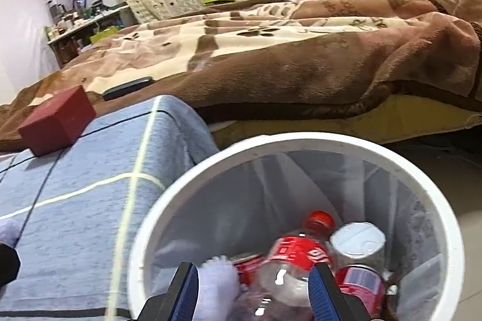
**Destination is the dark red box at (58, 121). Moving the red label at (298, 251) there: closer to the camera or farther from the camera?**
farther

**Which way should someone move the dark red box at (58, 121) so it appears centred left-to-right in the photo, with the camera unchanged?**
right

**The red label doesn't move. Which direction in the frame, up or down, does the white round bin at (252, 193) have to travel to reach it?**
down

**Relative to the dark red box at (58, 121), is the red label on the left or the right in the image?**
right

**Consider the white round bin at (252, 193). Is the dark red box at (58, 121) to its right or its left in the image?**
left

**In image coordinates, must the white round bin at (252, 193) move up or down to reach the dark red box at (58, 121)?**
up

